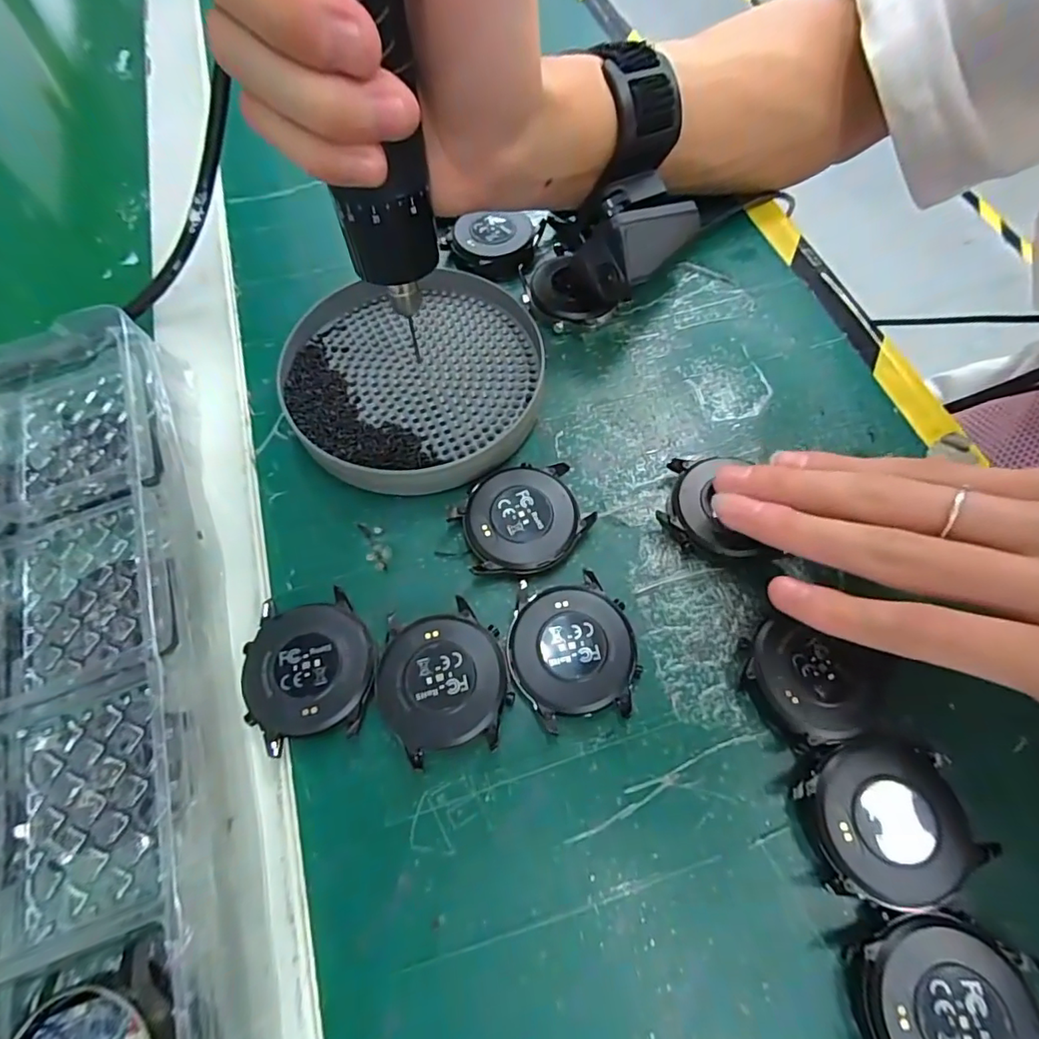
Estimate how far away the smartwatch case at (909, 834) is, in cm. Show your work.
Endpoints: (823, 752), (943, 905)
Real span: about 6.1 cm
Span in the image = sqrt((943 - 823)^2 + (905 - 752)^2) = 194 px
Focal length: about 530 px
Depth = focal length * real span / span in the image = 530 * 6.1 / 194 = 16.7 cm
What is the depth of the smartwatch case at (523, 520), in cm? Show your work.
Endpoints: (450, 520), (596, 519)
Real span: about 5.8 cm
Span in the image = sqrt((596 - 450)^2 + (520 - 519)^2) = 146 px
Depth = focal length * real span / span in the image = 530 * 5.8 / 146 = 21.1 cm
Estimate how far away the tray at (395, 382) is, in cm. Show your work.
Endpoints: (277, 380), (544, 380)
Real span: about 12.1 cm
Span in the image = 544 - 277 = 267 px
Depth = focal length * real span / span in the image = 530 * 12.1 / 267 = 24.0 cm
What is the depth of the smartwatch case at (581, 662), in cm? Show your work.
Endpoints: (584, 569), (584, 716)
Real span: about 5.2 cm
Span in the image = 716 - 569 = 147 px
Depth = focal length * real span / span in the image = 530 * 5.2 / 147 = 18.7 cm
